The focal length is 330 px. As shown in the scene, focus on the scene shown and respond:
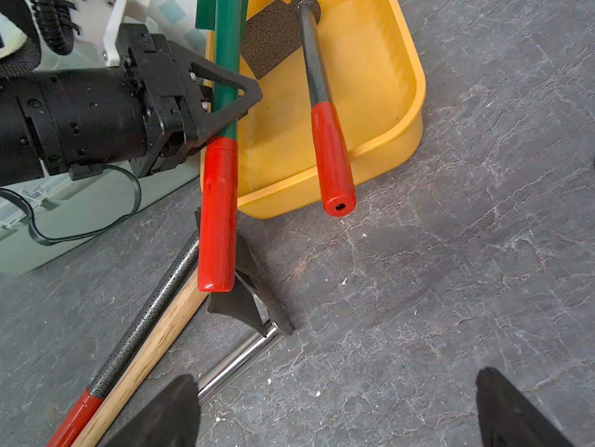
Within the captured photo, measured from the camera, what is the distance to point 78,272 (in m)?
0.55

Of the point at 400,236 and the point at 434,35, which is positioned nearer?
the point at 400,236

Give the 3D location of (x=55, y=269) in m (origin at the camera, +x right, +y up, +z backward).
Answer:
(-0.393, -0.070, -0.591)

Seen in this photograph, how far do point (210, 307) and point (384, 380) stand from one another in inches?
6.09

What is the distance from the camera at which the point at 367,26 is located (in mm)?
429

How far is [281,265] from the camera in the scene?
0.37 metres

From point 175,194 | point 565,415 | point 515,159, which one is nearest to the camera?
point 565,415

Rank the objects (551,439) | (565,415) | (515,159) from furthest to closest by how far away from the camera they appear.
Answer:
(515,159) > (565,415) > (551,439)

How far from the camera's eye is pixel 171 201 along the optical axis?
50.5 cm

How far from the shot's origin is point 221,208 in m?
0.24

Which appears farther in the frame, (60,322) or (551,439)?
(60,322)

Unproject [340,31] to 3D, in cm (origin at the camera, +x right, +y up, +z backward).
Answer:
(6.3, 25.3, -45.3)

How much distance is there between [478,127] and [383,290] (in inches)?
7.01

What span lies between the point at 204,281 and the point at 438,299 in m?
0.19

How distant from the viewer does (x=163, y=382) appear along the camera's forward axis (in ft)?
1.29

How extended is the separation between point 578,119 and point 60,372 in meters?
0.67

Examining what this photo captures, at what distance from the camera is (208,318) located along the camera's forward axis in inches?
15.43

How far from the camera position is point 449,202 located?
294 mm

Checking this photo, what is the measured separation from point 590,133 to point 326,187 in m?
0.23

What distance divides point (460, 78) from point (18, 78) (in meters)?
0.37

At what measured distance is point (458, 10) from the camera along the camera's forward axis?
14.50 inches

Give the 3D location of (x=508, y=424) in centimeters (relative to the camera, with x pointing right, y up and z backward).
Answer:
(5.1, -4.5, -7.5)

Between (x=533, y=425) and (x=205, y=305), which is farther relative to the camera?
(x=205, y=305)
